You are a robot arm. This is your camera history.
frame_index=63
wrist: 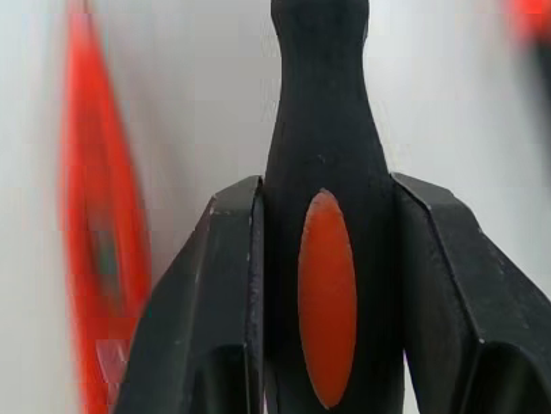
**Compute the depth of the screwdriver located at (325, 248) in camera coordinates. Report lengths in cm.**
7.9 cm

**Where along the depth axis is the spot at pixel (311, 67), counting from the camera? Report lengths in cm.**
8.5 cm

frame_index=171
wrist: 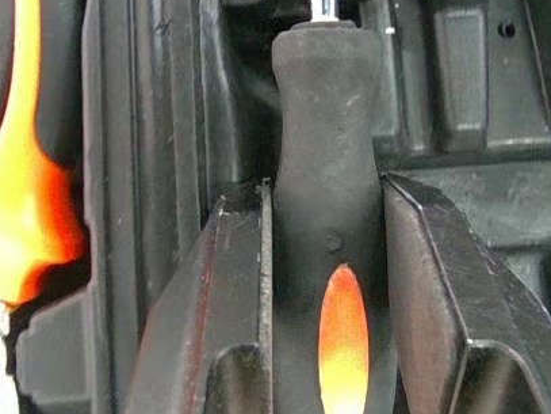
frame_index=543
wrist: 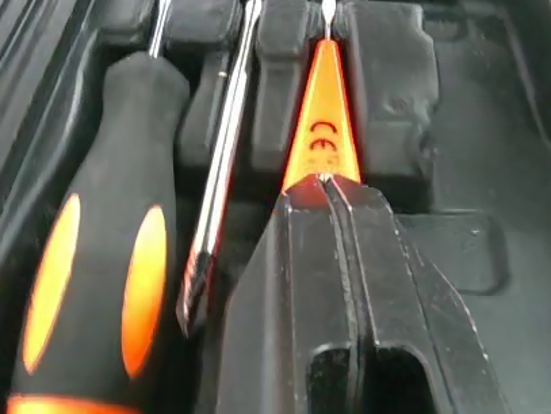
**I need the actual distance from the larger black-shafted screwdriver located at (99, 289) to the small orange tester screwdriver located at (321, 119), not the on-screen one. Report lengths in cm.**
5.5 cm

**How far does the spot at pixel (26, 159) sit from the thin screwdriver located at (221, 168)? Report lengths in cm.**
3.8 cm

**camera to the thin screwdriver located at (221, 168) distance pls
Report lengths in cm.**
11.0 cm

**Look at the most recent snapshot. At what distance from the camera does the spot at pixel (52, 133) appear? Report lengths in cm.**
10.8 cm

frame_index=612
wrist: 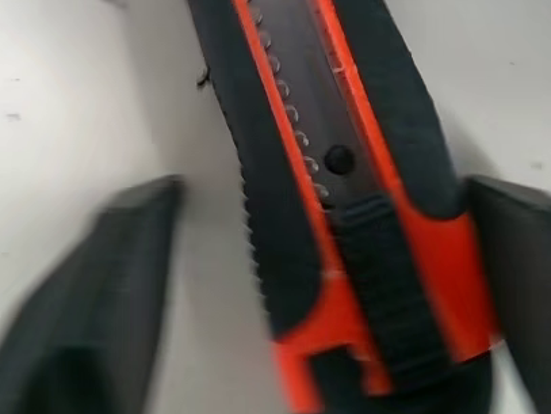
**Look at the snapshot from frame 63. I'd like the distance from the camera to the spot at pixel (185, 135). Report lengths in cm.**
12.0 cm

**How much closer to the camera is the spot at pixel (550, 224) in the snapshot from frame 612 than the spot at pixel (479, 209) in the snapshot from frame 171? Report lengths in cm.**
2.6 cm

